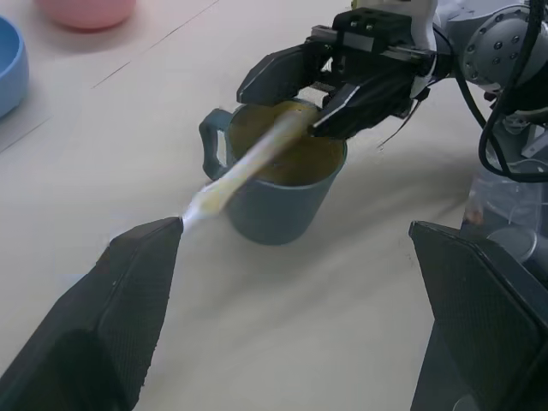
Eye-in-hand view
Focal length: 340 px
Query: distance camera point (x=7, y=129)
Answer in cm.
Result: 32 centimetres
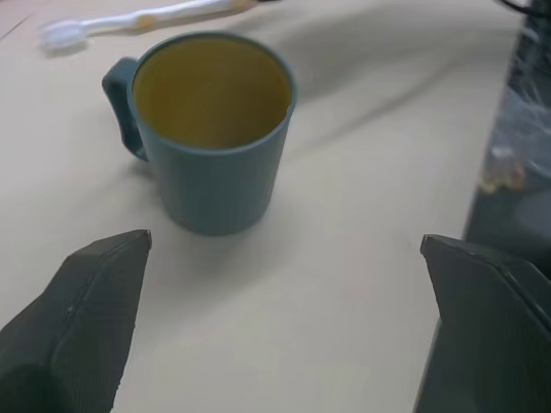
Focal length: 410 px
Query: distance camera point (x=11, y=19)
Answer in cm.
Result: 36 centimetres
